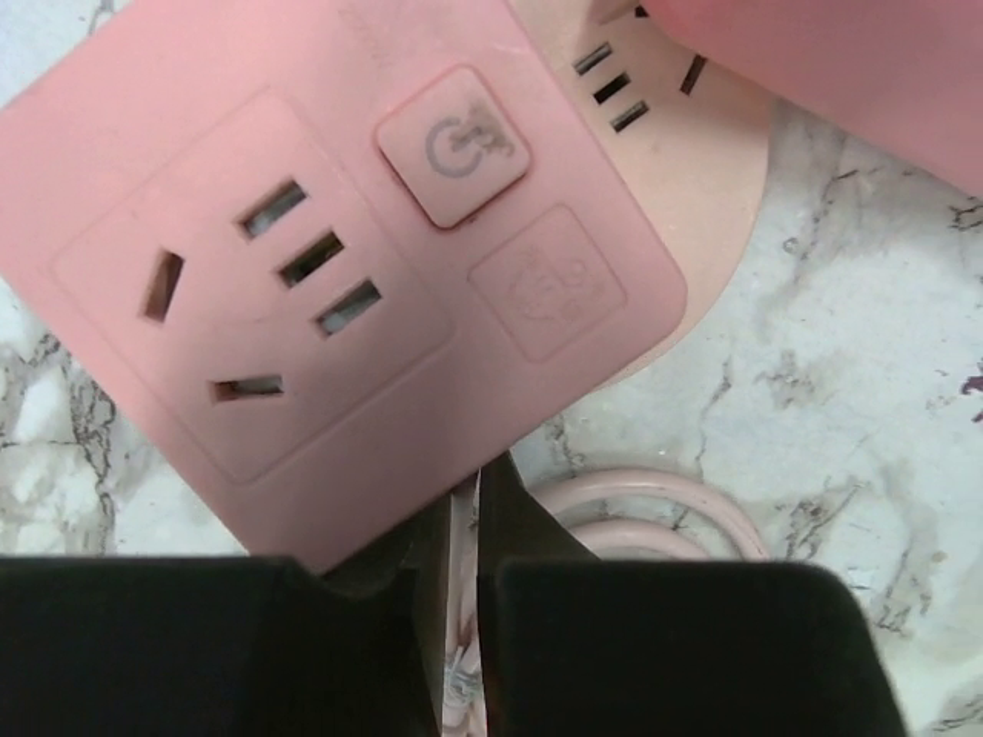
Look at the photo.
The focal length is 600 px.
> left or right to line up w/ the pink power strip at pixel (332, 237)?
Left.
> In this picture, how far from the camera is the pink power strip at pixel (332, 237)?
Roughly 6.2 centimeters.
